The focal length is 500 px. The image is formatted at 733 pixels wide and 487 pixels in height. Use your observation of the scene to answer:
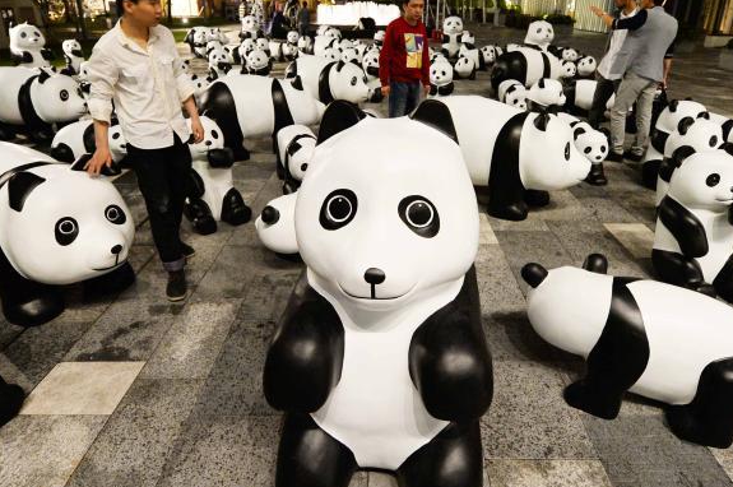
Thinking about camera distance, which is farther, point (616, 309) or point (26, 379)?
point (26, 379)

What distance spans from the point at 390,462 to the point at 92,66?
269 cm

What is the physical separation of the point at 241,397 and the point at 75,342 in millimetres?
1239

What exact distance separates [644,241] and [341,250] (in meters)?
3.74

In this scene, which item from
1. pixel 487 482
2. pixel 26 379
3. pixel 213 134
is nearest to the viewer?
pixel 487 482

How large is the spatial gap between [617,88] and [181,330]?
217 inches

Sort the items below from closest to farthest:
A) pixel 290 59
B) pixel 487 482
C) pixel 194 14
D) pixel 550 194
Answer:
pixel 487 482 → pixel 550 194 → pixel 290 59 → pixel 194 14

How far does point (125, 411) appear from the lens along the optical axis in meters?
2.60

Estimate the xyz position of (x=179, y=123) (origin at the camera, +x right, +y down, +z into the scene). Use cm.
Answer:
(-125, -81, 323)

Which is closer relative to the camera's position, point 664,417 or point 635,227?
point 664,417

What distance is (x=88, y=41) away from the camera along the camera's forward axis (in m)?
22.8

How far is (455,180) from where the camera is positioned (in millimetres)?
1703

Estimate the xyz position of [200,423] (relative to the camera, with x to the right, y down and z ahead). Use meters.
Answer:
(-0.80, 0.86, 2.51)

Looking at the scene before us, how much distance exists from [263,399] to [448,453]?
3.52ft

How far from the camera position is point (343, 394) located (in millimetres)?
1925

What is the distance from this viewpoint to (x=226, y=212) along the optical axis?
4680 millimetres

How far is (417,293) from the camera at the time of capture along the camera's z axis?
5.45 feet

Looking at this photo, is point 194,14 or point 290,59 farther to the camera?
point 194,14

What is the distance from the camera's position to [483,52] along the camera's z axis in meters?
12.2

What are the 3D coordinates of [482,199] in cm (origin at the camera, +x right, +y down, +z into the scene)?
(125, -50, 533)

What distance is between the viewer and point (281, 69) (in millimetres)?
13242

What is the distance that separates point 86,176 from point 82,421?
1.39 metres

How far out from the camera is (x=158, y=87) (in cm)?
303
